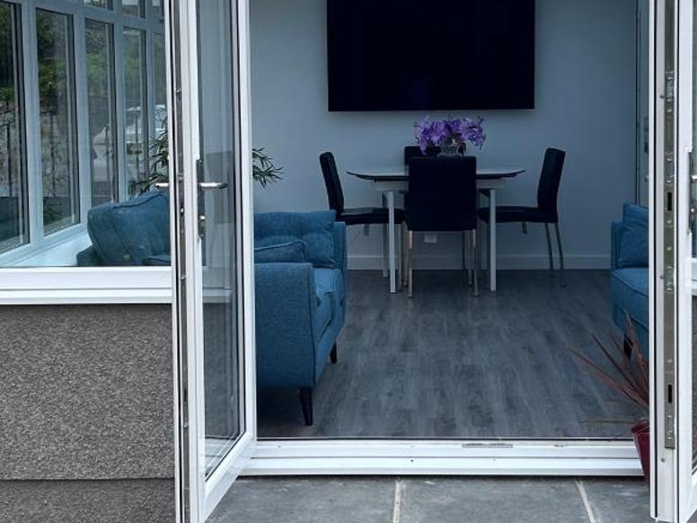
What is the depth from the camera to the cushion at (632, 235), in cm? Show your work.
Opposite edges: (629, 202), (630, 268)
True span across the line of sight ≈ 31.6 cm
Span in pixels = √((630 - 629)² + (268 - 202)²) = 66 px
Focal length ≈ 1220 px
Depth = focal length · true span / span in pixels = 1220 · 31.6 / 66 = 584.1 cm
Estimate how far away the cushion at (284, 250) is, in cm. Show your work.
Opposite edges: (253, 249), (306, 249)
True span across the line of sight ≈ 23.5 cm
Span in pixels = 306 - 253 = 53 px
Depth = focal length · true span / span in pixels = 1220 · 23.5 / 53 = 540.9 cm
